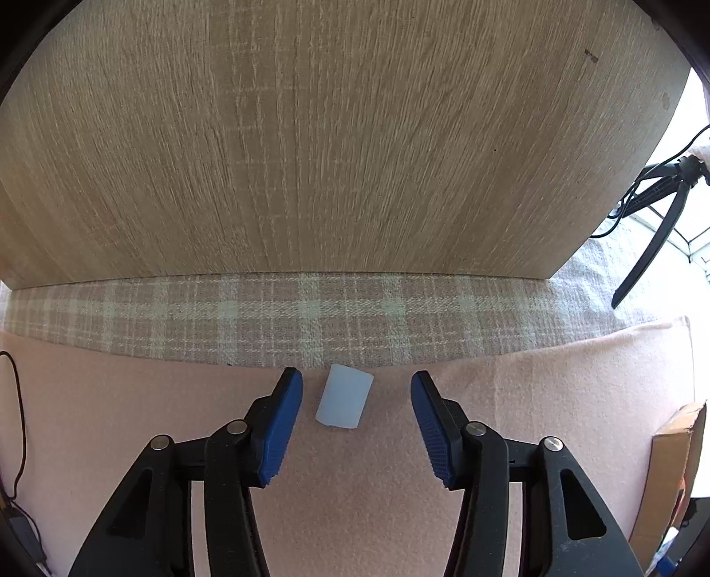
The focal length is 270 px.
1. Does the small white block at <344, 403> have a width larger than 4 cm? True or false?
false
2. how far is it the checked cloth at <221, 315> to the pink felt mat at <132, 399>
7.7 cm
